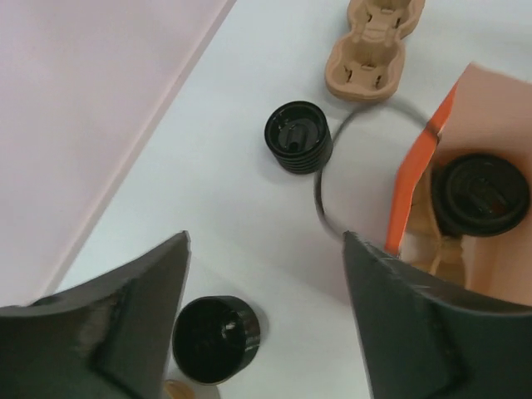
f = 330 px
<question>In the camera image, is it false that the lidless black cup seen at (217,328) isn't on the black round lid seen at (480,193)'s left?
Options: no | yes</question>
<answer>yes</answer>
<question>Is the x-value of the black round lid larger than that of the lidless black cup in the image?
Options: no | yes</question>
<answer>yes</answer>
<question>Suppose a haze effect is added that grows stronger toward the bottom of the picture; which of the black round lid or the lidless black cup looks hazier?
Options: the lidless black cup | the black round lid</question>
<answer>the lidless black cup</answer>
